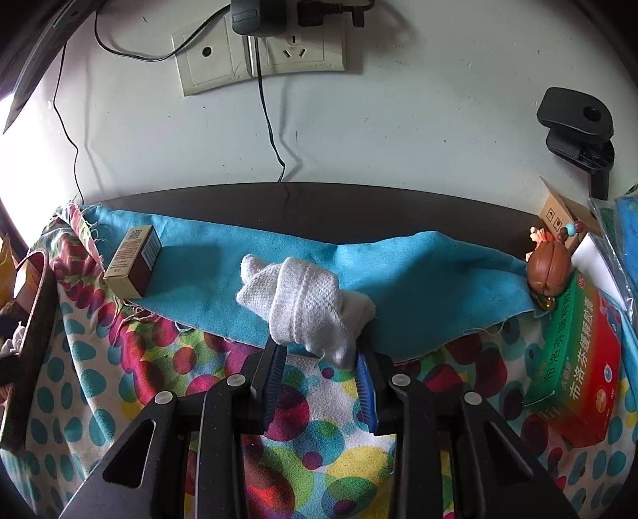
The spot at pixel 481,123 is at a depth of 0.163 meters.
Out of the spot at pixel 132,288 and the spot at pixel 163,144, closest to the camera is the spot at pixel 132,288.
Between the spot at pixel 206,228 and the spot at pixel 201,357, the object deeper in the scene is the spot at pixel 206,228.
The camera is separated from the spot at pixel 214,329 by 0.141 meters.
